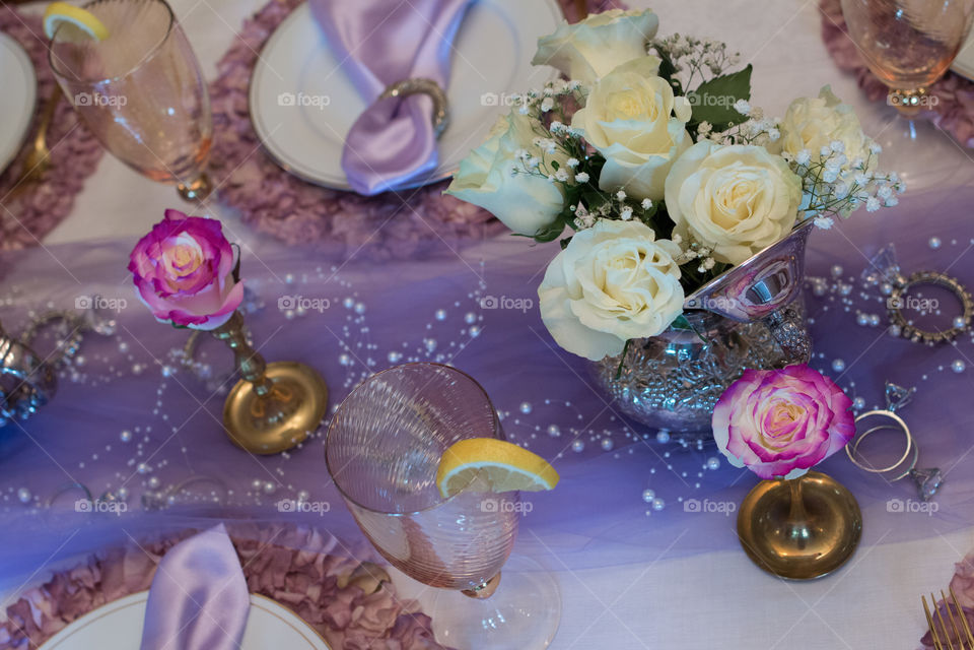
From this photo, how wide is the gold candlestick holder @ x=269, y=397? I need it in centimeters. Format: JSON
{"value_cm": 6.8}
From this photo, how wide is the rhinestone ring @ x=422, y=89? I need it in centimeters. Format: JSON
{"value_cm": 4.2}
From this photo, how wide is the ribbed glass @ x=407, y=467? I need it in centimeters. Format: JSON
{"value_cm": 9.0}
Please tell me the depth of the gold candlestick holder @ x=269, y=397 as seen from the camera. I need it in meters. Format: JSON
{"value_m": 0.897}
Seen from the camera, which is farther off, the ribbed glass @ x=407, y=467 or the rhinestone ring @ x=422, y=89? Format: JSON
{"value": "rhinestone ring"}
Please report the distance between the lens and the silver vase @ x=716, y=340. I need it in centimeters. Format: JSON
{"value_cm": 77.9}
